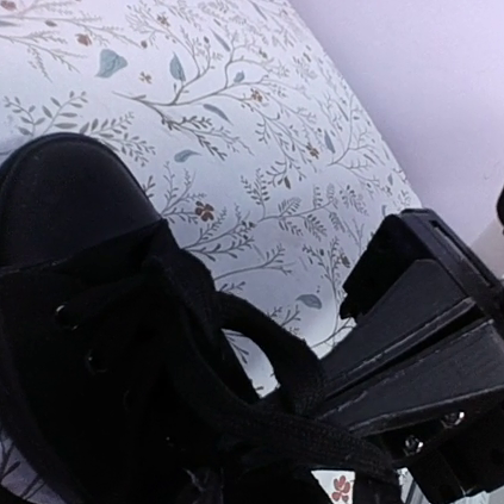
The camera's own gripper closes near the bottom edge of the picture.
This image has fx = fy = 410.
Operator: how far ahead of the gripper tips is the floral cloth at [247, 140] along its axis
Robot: About 24.8 cm, forward only.
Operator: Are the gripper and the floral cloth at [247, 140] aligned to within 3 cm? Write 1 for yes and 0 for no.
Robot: 0
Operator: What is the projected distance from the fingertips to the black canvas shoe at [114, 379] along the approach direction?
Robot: 2.5 cm or so.
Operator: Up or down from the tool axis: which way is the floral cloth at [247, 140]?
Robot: Go up.
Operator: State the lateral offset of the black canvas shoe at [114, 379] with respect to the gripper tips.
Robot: Best guess: 5.2 cm to the left.
